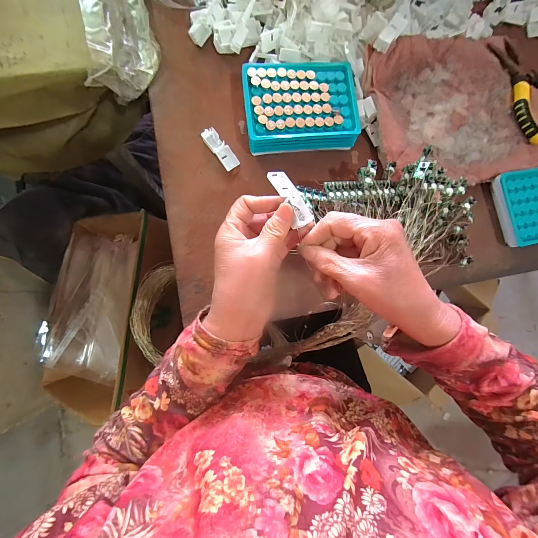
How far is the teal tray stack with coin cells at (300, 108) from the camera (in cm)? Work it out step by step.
Opposite edges: (244, 107), (358, 107)
Physical size ~ 13.9 cm
Size in the image = 358 - 244 = 114 px
Focal length ~ 270 px
Distance = focal length * physical size / size in the image = 270 * 13.9 / 114 = 32.9 cm
